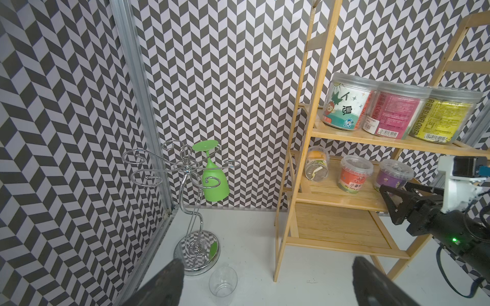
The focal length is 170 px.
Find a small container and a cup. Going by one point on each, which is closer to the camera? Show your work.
Small container: pixel (356, 167), depth ~ 38.8 cm
Cup: pixel (223, 279), depth ~ 51.0 cm
Comparison: 38.8 < 51.0
Closer to the camera: small container
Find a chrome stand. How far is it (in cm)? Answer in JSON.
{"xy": [198, 249], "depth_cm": 56.7}
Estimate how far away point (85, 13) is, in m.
0.359
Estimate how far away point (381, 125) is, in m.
0.318
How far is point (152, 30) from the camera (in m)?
0.477
